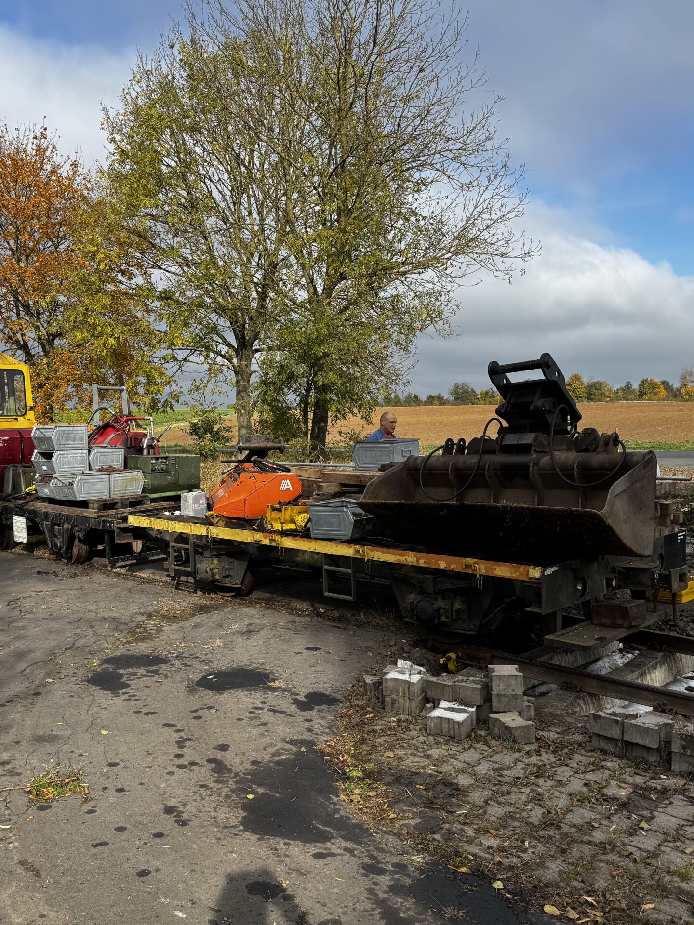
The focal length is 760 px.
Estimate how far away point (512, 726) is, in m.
4.727
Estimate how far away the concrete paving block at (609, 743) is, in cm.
456.6
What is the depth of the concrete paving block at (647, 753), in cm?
443.0
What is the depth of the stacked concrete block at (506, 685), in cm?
493.4
